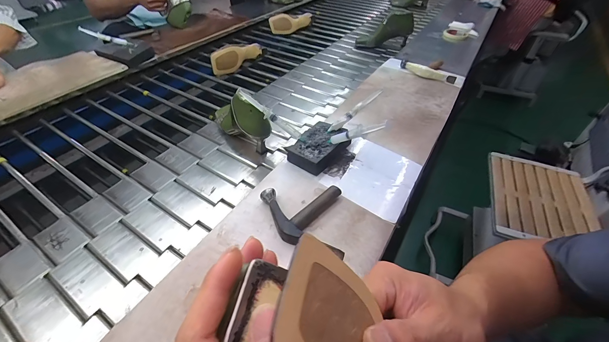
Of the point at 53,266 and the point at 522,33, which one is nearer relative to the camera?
the point at 53,266

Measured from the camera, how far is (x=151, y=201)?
559mm

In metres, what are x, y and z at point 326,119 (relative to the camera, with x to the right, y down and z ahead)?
(0.062, -0.143, 0.762)

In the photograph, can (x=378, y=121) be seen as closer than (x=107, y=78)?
Yes

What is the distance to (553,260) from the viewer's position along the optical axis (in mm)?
318

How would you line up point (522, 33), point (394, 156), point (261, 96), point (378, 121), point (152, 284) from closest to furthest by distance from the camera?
point (152, 284)
point (394, 156)
point (378, 121)
point (261, 96)
point (522, 33)

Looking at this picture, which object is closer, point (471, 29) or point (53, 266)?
point (53, 266)

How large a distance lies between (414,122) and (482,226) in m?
0.70

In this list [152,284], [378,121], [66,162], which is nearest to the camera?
[152,284]

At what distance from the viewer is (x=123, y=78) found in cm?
92.9

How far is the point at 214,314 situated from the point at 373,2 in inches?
73.29

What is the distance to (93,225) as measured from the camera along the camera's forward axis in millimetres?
514

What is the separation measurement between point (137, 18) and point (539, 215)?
1.82 m

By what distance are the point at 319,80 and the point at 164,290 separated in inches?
30.92

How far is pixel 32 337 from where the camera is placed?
38.2cm

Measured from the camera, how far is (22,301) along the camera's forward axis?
0.42 metres

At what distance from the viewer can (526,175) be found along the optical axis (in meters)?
0.93

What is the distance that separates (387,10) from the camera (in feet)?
5.15

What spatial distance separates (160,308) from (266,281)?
0.930ft

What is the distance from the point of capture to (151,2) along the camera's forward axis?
3.735 ft

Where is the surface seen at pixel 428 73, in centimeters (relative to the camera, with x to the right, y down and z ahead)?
(37.3, -29.4, 82.5)

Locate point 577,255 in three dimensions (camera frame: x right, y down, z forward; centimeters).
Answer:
(31.0, 9.6, 31.1)

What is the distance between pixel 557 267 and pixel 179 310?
1.503ft
